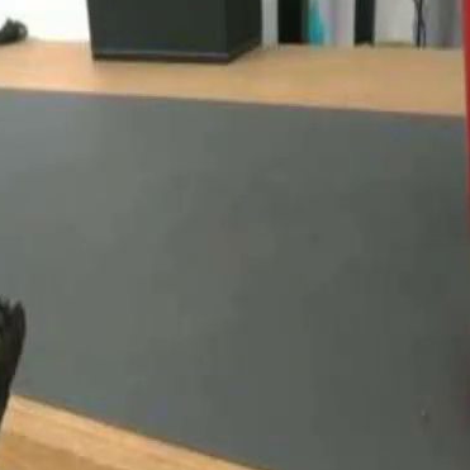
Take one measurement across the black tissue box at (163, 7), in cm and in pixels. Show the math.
Physical size ~ 22.6 cm
Edge pixels: (88, 12), (260, 2)
Size in the image = sqrt((260 - 88)**2 + (12 - 2)**2) = 172 px
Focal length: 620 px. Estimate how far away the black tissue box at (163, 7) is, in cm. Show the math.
Distance from the camera = focal length * physical size / size in the image = 620 * 22.6 / 172 = 81.5 cm
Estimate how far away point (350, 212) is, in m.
0.422
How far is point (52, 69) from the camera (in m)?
0.810
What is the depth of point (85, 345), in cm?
33.2
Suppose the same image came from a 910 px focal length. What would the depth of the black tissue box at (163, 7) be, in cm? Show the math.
Distance from the camera = focal length * physical size / size in the image = 910 * 22.6 / 172 = 119.6 cm
